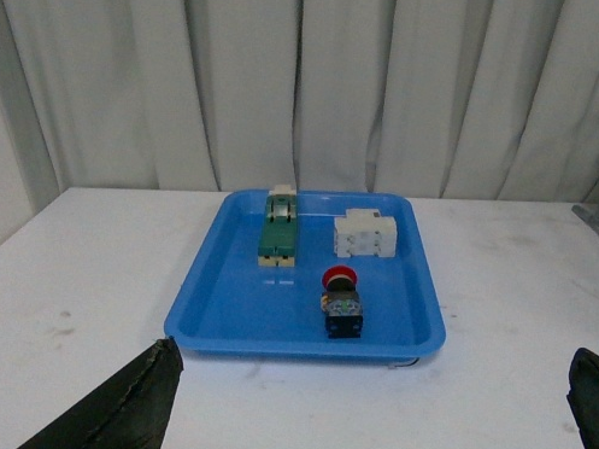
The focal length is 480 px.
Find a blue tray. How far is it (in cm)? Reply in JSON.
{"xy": [239, 302], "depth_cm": 53.1}
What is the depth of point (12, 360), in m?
0.45
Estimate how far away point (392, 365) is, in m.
0.46
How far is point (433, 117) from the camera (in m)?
0.67
